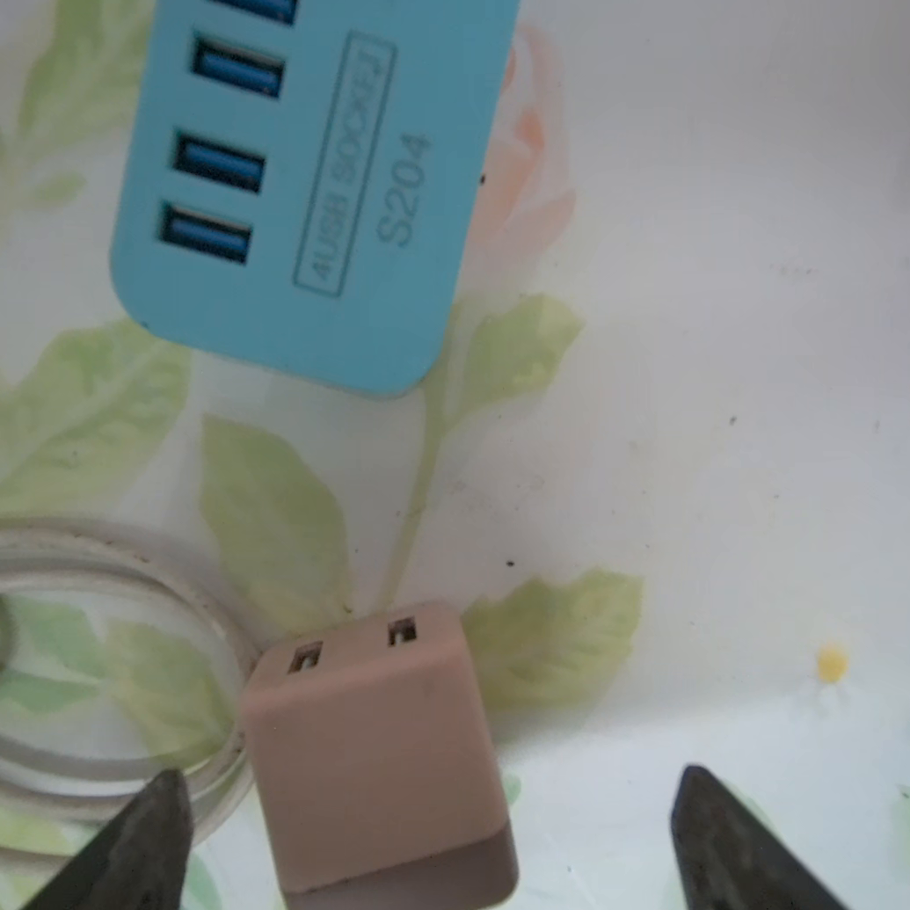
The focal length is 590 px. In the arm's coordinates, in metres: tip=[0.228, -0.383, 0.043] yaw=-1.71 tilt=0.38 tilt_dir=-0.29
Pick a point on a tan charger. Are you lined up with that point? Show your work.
Tan charger: pixel (376, 764)
Going straight down, the gripper lands at: (437, 781)
Gap right in the picture: about -0.011 m
Gap up in the picture: about 0.004 m
Picture right, in the arm's axes = (cos(yaw), sin(yaw)) = (cos(-1.71), sin(-1.71)) = (-0.139, -0.990)
Picture up, in the arm's axes = (-sin(yaw), cos(yaw)) = (0.990, -0.139)
Move = gap right * picture right + gap up * picture up = -0.011 * (-0.139, -0.990) + 0.004 * (0.990, -0.139) = (0.005, 0.010) m
New position = tip + move = (0.228, -0.383) + (0.005, 0.010) = (0.233, -0.373) m
Length of the move = sqrt(0.005^2 + 0.010^2) = 0.011 m
Lined up (within 0.02 m)? 0.011 < 0.02, so yes
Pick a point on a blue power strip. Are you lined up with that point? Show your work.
Blue power strip: pixel (317, 171)
Going straight down, the gripper lands at: (437, 781)
Gap right in the picture: about -0.017 m
Gap up in the picture: about 0.092 m
Picture right, in the arm's axes = (cos(yaw), sin(yaw)) = (cos(-1.71), sin(-1.71)) = (-0.139, -0.990)
Picture up, in the arm's axes = (-sin(yaw), cos(yaw)) = (0.990, -0.139)
Move = gap right * picture right + gap up * picture up = -0.017 * (-0.139, -0.990) + 0.092 * (0.990, -0.139) = (0.093, 0.004) m
New position = tip + move = (0.228, -0.383) + (0.093, 0.004) = (0.321, -0.379) m
Length of the move = sqrt(0.093^2 + 0.004^2) = 0.093 m
Lined up (within 0.02 m)? 0.093 >= 0.02, so no
